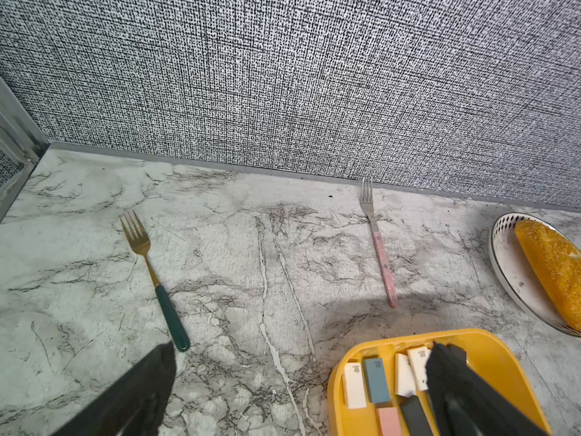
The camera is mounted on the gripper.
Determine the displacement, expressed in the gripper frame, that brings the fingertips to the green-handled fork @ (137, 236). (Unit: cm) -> 21.6 to the left / 10.3 down / 23.7 forward
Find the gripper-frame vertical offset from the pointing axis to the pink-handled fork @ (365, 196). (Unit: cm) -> 10.5 down
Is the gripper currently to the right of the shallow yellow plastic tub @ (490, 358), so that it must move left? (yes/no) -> No
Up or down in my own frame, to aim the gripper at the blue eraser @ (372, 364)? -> down
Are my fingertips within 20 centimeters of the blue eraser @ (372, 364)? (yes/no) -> No
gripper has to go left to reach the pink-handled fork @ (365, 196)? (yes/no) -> No
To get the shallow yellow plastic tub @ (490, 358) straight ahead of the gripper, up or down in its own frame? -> down
